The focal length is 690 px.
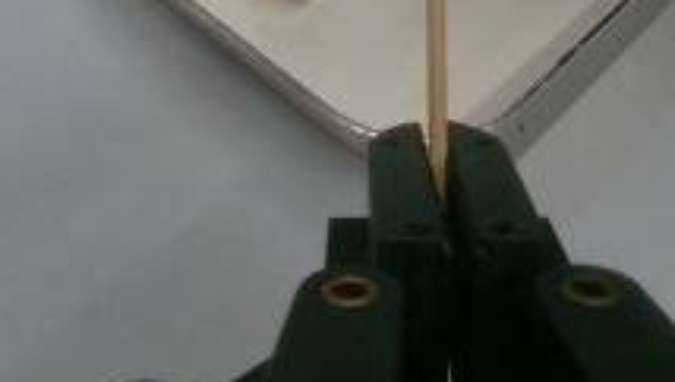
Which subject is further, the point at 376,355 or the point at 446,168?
the point at 446,168

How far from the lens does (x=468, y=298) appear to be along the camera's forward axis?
0.250 ft

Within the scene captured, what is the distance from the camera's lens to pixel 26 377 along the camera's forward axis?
136 mm

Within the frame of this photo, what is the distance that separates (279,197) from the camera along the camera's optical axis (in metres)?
0.16

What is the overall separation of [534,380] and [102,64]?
146mm

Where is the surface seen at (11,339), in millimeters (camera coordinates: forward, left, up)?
(140, 65, -29)

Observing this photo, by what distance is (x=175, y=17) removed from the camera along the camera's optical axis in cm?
19.1

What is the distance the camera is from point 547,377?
66mm

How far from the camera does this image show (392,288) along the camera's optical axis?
0.07 meters

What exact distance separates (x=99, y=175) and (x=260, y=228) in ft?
0.13

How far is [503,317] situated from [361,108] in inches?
4.28

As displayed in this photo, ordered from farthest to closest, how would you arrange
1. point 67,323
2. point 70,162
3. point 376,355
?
point 70,162 > point 67,323 > point 376,355

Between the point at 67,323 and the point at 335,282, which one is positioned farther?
the point at 67,323

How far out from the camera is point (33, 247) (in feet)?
0.49

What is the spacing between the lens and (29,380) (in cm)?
13.6

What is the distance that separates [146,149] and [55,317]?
0.04 m

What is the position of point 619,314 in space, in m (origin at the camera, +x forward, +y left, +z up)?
(0.064, -0.027, -0.012)
